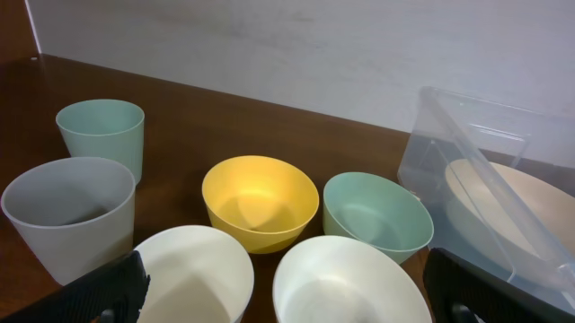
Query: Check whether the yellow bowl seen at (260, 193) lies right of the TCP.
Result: no
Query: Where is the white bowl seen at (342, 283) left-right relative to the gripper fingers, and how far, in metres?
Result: 0.051 right
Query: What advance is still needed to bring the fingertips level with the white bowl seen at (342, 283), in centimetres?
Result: 12.3
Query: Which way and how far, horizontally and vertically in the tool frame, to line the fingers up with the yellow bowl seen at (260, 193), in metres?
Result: 0.034 left and 0.120 down
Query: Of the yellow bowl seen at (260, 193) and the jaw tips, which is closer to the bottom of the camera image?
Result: the jaw tips
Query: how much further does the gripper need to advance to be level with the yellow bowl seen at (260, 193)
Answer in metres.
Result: 0.235
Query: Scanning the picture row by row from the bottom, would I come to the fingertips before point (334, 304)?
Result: no
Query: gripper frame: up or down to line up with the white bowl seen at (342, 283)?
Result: down
